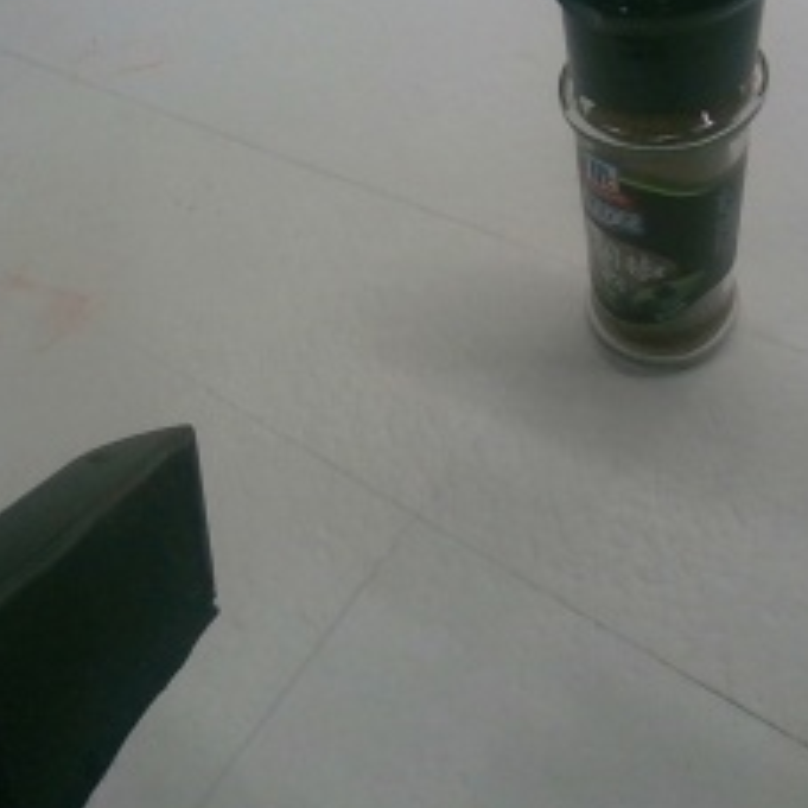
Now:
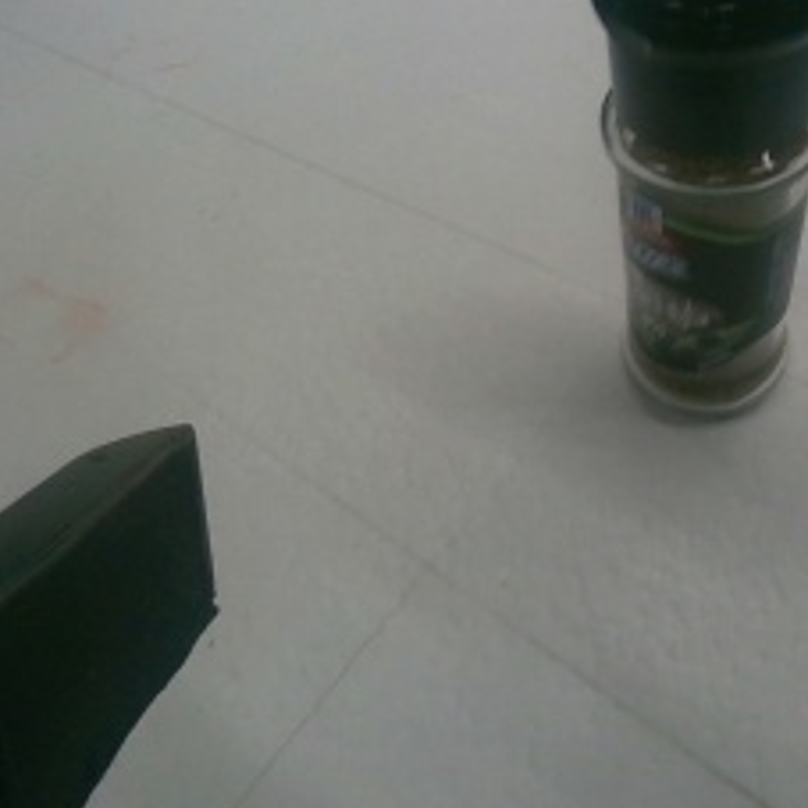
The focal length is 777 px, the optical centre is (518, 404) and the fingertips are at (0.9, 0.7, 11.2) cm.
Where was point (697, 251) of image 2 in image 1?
[650, 206]
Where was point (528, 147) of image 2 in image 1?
[489, 132]
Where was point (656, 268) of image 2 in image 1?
[614, 225]
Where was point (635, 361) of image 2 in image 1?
[598, 319]
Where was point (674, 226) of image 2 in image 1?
[629, 182]
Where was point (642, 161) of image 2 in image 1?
[597, 125]
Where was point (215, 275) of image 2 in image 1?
[195, 262]
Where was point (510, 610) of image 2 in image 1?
[494, 549]
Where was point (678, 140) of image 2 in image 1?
[628, 103]
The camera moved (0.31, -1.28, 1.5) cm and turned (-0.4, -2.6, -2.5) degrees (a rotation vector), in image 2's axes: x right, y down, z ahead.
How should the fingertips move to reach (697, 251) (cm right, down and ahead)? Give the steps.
Match in image 1: (650, 206)
Lens distortion: small
Corrected for the turn = (650, 206) rotated by (0.4, 2.6, 2.5) degrees = (696, 205)
Shift in y = 205 − 251 = -46 px
Pixels from centre = 205 − 404 = -199 px
Depth = (focal length × move down − pixels from centre × move ahead) / shift = (777 × (-1.28) − (-199) × 1.5) / (-46) = (-994.56 − (-298.5)) / (-46) = -696.06 / (-46) = 15.1 cm
Right of the camera = (x − centre x) × depth / focal length = (697 − 518) × 15.1 / 777 = 3.5 cm
Down from the camera = (y − centre y) × depth / focal length = (251 − 404) × 15.1 / 777 = -3.0 cm
From the fingertips = (right, down, depth) − fingertips = (3.5, -3.0, 15.1) − (0.9, 0.7, 11.2) = (2.6, -3.7, 3.9) cm
Between the fingers? no
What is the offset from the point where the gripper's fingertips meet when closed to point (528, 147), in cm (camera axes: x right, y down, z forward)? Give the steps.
Match in image 1: (489, 132)
Lens distortion: small
Corrected for the turn = (489, 132) rotated by (0.4, 2.6, 2.5) degrees = (536, 126)
Shift in y = 126 − 147 = -21 px
Pixels from centre = 126 − 404 = -278 px
Depth = (focal length × move down − pixels from centre × move ahead) / shift = (777 × (-1.28) − (-278) × 1.5) / (-21) = (-994.56 − (-417)) / (-21) = -577.56 / (-21) = 27.5 cm
Right of the camera = (x − centre x) × depth / focal length = (528 − 518) × 27.5 / 777 = 0.4 cm
Down from the camera = (y − centre y) × depth / focal length = (147 − 404) × 27.5 / 777 = -9.1 cm
From the fingertips = (right, down, depth) − fingertips = (0.4, -9.1, 27.5) − (0.9, 0.7, 11.2) = (-0.5, -9.8, 16.3) cm
Between the fingers? no
